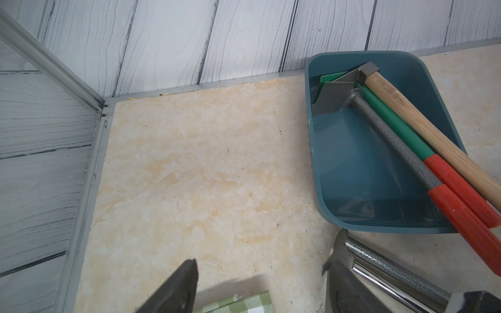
How far is the speckled grey shaft at column 395, row 144 from where the picture was taken? (Unit: meters) Reply in plain English.
Answer: 0.290 m, roughly.
Report the distance the red grip at column 441, row 198 lies ahead of the fingertips along the gripper's heading. (Unit: meters) Reply in plain English.
Answer: Estimated 0.133 m.
Give the horizontal offset in the image from the fingertips to the speckled grey shaft at column 395, row 144. (Unit: meters) Reply in plain English.
Answer: From here, 0.229 m right.
